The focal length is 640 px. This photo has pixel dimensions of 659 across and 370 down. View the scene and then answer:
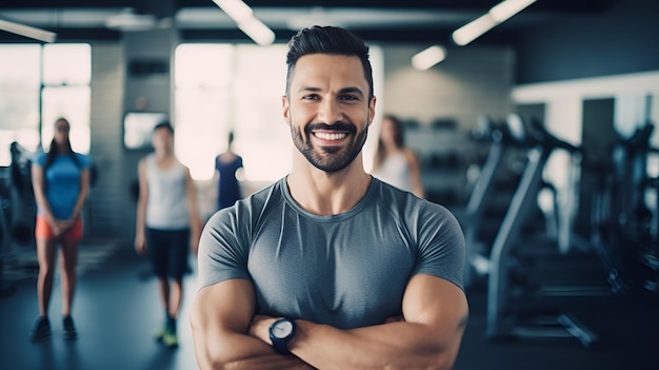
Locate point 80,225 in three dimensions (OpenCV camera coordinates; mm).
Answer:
(-1725, 277, 4438)

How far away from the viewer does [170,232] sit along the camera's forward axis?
4.43m

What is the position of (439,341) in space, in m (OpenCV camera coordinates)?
(0.24, 0.34, 1.38)

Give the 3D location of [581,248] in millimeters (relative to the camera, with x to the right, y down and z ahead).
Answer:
(2865, 718, 7277)

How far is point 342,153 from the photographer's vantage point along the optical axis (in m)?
1.38

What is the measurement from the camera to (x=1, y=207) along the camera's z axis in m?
3.81

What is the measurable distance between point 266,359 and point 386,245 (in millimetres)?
358

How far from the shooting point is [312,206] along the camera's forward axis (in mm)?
1442

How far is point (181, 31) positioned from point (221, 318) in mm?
9095

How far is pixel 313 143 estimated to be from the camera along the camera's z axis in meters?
1.38

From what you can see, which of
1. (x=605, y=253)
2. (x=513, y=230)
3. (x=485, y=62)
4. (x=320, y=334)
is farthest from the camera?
(x=485, y=62)

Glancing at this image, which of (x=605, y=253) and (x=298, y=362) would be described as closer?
(x=298, y=362)

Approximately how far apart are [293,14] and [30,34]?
16.7ft

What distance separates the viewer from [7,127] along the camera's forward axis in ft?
11.3

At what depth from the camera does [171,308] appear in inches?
179

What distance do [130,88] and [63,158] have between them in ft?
15.0

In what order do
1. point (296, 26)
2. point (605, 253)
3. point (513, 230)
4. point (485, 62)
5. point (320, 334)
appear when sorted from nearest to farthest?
point (320, 334) → point (513, 230) → point (605, 253) → point (296, 26) → point (485, 62)

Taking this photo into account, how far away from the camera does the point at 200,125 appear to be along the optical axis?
9.80m

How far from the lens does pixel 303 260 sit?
1.38 metres

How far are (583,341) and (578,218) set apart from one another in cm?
439

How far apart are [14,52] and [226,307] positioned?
8.89 feet

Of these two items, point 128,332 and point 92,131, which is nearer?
point 128,332

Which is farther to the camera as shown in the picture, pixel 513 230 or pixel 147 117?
pixel 147 117
